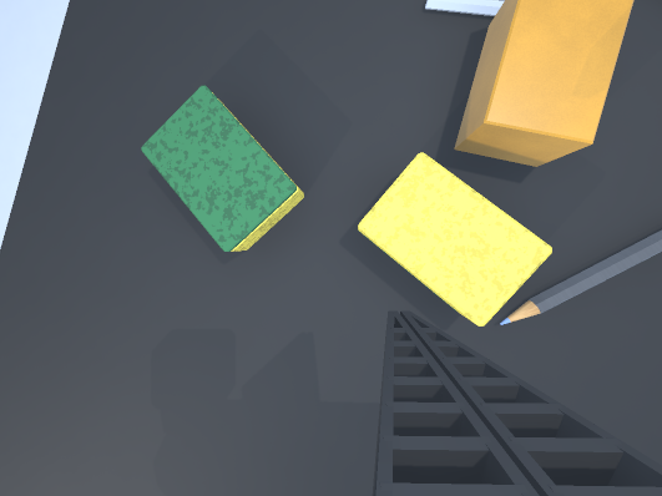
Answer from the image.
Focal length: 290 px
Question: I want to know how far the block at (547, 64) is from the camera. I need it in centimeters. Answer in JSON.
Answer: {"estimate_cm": 15.2}

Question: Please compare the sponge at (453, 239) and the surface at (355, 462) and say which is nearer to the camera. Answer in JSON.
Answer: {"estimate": "sponge at (453, 239)"}

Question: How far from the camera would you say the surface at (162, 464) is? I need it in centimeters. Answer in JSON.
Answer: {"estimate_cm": 22.1}

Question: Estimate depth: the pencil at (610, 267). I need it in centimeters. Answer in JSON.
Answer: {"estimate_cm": 18.7}

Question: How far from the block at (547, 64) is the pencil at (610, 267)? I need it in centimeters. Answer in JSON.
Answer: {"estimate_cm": 12.2}

